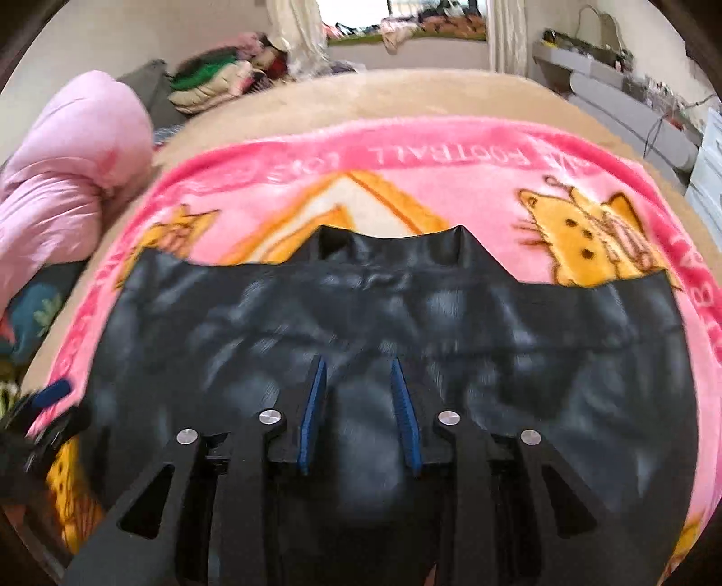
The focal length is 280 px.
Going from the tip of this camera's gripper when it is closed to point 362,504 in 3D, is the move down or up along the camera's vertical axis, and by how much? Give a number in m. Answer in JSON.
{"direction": "down", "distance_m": 0.057}

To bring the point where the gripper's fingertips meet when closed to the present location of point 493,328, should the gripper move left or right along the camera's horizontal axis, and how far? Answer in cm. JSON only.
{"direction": "right", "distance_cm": 7.4}

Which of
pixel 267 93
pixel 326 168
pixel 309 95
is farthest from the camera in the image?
pixel 267 93

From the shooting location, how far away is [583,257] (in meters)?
0.195

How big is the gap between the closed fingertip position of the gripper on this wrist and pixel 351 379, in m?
0.012

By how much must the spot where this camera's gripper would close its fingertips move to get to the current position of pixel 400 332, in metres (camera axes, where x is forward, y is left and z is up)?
(0.023, -0.022, 0.016)

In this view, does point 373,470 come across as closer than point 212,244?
Yes

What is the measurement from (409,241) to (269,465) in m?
0.195

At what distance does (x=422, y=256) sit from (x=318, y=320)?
0.095 metres

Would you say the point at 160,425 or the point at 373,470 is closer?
the point at 373,470

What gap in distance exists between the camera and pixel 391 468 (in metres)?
0.106

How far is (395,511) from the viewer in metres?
0.094

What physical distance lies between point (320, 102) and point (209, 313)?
804 mm

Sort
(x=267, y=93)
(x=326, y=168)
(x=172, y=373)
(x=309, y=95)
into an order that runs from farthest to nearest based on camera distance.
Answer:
(x=267, y=93), (x=309, y=95), (x=326, y=168), (x=172, y=373)

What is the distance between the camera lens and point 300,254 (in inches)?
8.13

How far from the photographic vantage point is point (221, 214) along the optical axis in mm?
342

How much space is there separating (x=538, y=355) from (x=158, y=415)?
23.6 cm

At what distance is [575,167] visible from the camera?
0.281 m

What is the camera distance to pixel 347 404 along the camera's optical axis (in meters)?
0.130

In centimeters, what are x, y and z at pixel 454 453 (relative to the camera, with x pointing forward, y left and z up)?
(6.9, -2.9, -4.7)

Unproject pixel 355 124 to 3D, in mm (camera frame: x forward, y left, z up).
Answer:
(447, 6, 322)

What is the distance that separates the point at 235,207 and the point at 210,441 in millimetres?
342

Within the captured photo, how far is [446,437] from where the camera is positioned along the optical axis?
0.078 metres

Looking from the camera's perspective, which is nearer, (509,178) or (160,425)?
(160,425)

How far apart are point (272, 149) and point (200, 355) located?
0.417m

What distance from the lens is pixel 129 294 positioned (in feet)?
0.554

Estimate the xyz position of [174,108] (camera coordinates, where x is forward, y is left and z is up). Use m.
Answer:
(1.223, 1.239, 1.268)
